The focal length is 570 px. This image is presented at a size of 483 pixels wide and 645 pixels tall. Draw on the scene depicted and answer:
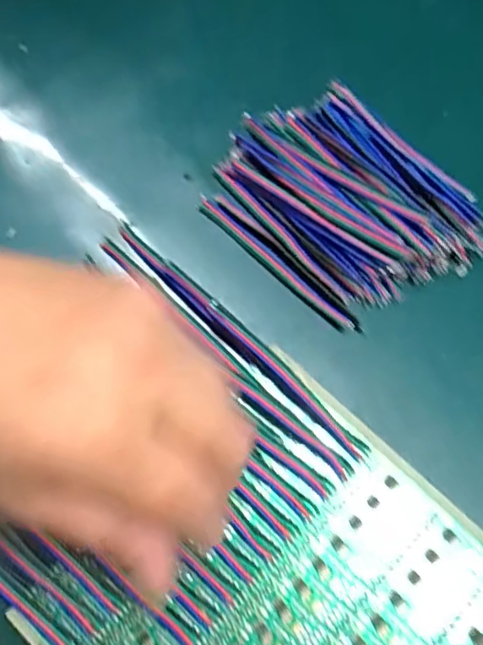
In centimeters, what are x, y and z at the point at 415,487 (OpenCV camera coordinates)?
(7.7, 7.4, 25.1)

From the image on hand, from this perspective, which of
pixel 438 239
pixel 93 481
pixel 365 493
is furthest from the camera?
pixel 438 239

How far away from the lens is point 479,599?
9.26 inches

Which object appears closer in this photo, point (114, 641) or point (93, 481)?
point (93, 481)

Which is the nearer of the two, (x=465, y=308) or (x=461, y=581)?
(x=461, y=581)

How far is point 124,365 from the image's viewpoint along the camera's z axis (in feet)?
0.487

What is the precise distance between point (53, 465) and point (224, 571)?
12.3 centimetres

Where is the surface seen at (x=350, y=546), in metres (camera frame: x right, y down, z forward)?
(0.047, 0.097, 0.240)

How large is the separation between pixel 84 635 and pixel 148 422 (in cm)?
13.2

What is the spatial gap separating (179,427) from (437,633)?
159 mm

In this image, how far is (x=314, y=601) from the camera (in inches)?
9.10

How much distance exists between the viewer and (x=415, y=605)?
0.764 feet

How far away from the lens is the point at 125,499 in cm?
15.3

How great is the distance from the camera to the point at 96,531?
16.8 centimetres

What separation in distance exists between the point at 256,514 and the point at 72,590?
0.084m

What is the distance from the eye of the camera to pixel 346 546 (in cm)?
24.0

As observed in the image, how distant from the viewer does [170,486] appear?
0.154 metres

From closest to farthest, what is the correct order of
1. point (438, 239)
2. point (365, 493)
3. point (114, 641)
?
point (114, 641) → point (365, 493) → point (438, 239)

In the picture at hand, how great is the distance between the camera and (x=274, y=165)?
0.292 m

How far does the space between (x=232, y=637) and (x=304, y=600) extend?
0.110ft

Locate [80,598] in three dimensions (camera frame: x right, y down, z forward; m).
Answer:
(-0.067, 0.116, 0.227)

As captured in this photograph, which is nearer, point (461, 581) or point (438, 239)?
point (461, 581)

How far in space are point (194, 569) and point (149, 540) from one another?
70 millimetres
